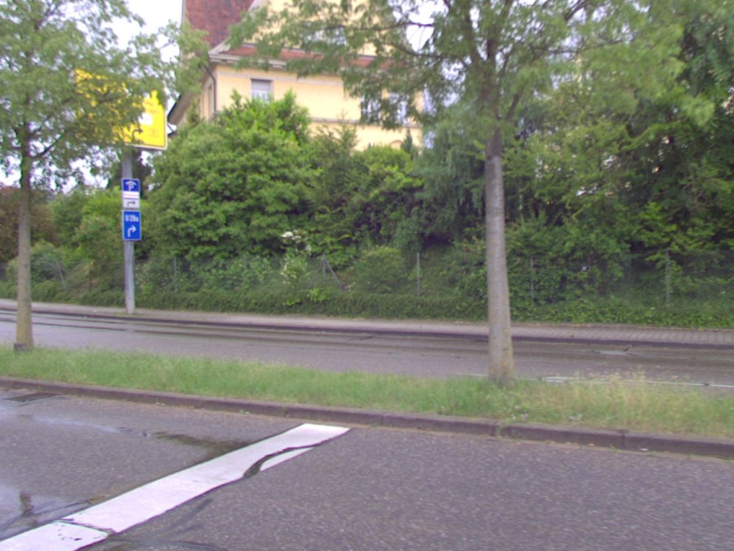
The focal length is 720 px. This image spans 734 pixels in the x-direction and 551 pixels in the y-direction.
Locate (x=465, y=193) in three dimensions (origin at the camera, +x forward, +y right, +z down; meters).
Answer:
(18.26, 2.50, -2.03)

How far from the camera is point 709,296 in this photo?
1546cm

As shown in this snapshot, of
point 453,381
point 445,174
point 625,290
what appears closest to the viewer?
point 453,381

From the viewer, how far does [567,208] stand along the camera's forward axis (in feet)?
63.2

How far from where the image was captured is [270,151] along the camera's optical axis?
950 inches

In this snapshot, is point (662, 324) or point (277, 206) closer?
point (662, 324)

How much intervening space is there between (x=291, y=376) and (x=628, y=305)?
30.0 ft

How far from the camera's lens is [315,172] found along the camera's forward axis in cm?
2610

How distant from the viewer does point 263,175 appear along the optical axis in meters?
23.1

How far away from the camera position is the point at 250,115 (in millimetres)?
26999

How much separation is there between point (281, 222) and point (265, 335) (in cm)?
535

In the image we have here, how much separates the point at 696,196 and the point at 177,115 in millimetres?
11832

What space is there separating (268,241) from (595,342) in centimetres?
1126

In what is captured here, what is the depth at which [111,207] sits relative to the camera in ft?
118

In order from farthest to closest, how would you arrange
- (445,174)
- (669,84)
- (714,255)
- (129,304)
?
(129,304) > (445,174) > (714,255) > (669,84)

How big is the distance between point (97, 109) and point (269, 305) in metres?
10.7

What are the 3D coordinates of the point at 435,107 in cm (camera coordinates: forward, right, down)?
(837, 81, -192)

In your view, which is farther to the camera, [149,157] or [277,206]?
[277,206]

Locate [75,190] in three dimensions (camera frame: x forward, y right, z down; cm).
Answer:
(1051, -423, -120)

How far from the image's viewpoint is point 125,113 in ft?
31.6

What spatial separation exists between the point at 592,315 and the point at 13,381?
11.9m

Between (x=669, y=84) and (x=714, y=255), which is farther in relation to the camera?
(x=714, y=255)

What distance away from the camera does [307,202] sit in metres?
23.4
